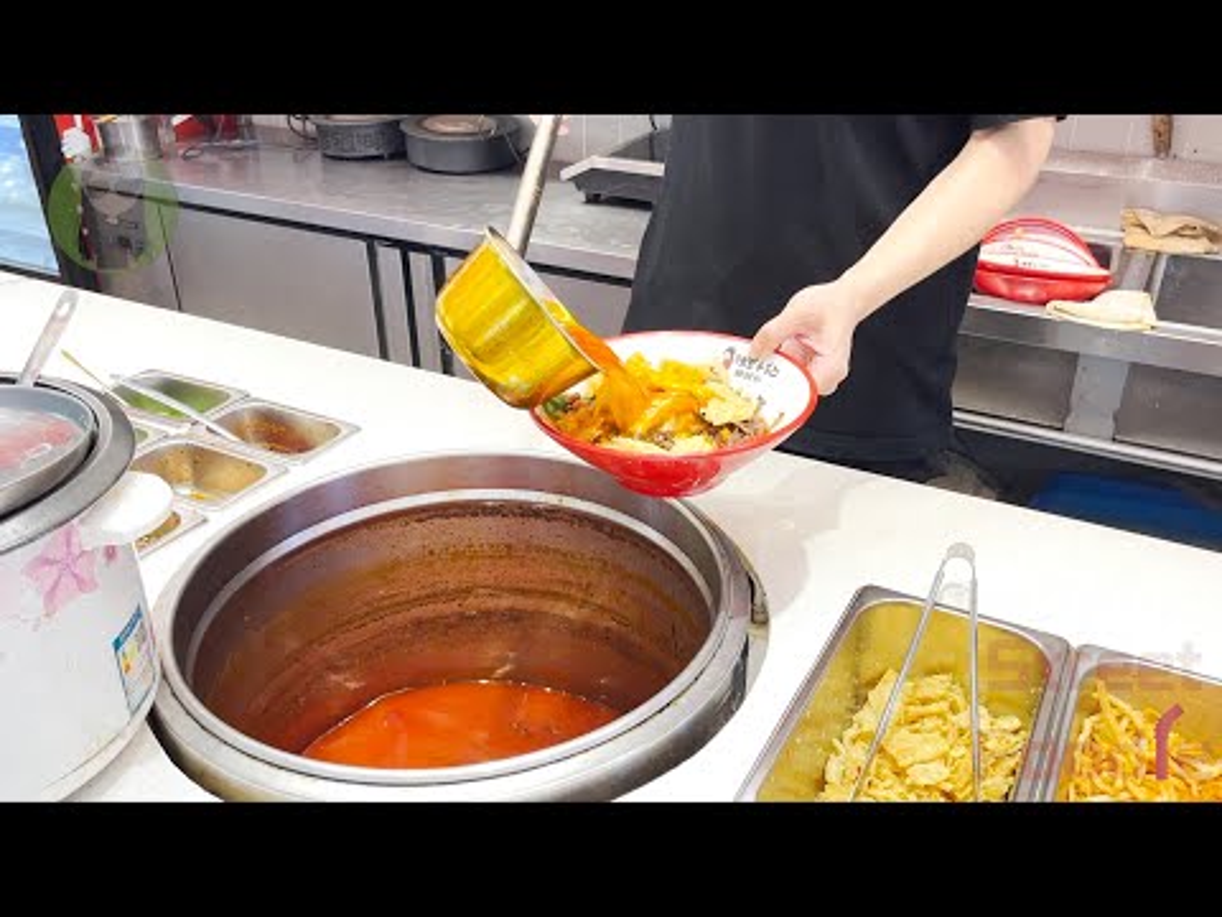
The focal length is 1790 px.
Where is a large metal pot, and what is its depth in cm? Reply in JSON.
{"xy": [454, 617], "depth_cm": 145.1}
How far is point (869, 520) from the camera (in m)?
1.340
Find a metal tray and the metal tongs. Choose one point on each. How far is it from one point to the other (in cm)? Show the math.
Metal tray: pixel (884, 648), depth ≈ 123.9 cm
Metal tongs: pixel (912, 655), depth ≈ 111.3 cm
Offset in the image plane ≈ 0.9 cm
Depth offset = 123.9 − 111.3 = 12.6 cm
Total distance = √(offset in the image plane² + depth offset²) = √(0.9² + 12.6²) = 12.6 cm
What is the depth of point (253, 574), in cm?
133.9
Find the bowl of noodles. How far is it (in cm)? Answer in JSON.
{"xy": [678, 411], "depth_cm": 124.9}
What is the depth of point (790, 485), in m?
1.398
